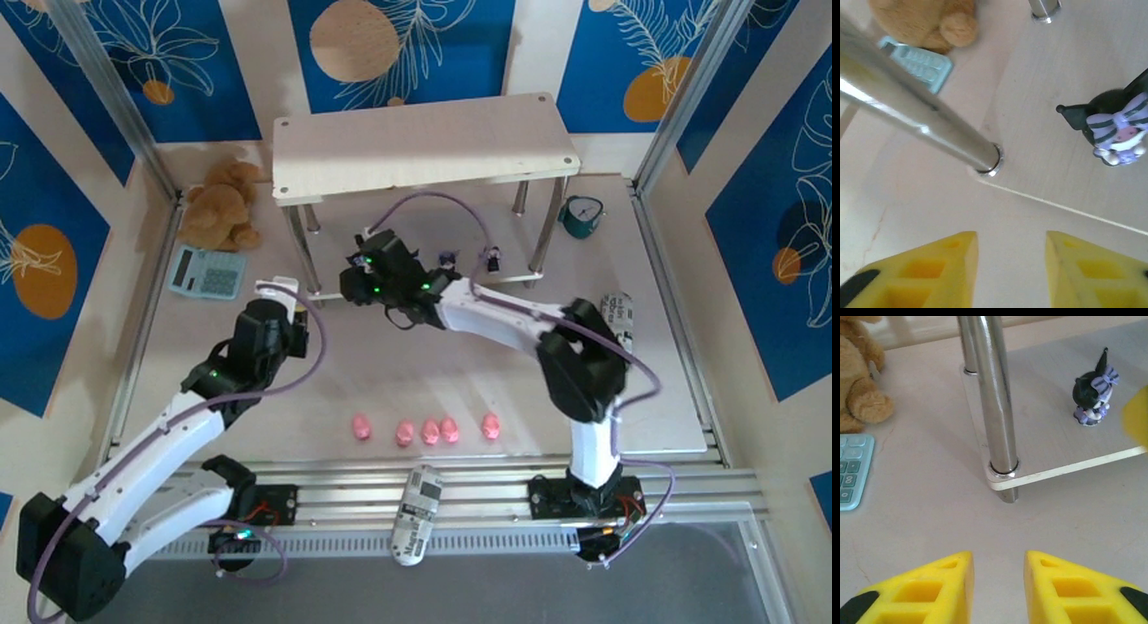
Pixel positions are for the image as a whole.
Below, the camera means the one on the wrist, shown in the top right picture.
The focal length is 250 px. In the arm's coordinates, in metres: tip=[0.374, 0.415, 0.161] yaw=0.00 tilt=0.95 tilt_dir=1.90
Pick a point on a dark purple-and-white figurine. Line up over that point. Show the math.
Dark purple-and-white figurine: pixel (1122, 123)
Spot straight below the gripper: (1064, 253)
Gap right in the image ≈ 0.047 m
Gap up in the image ≈ 0.056 m
Image right, in the arm's axes = (cos(yaw), sin(yaw)) = (cos(0.00), sin(0.00)) = (1.000, 0.000)
Image up, in the arm's axes = (-sin(yaw), cos(yaw)) = (0.000, 1.000)
Move = gap right * image right + gap up * image up = 0.047 * (1.000, 0.000) + 0.056 * (0.000, 1.000) = (0.047, 0.056) m
Goal = tip + move = (0.374, 0.415) + (0.047, 0.056) = (0.421, 0.471) m
Distance to move = sqrt(0.047^2 + 0.056^2) = 0.073 m
Lined up before the move (within 0.02 m)? 0.073 >= 0.02, so no
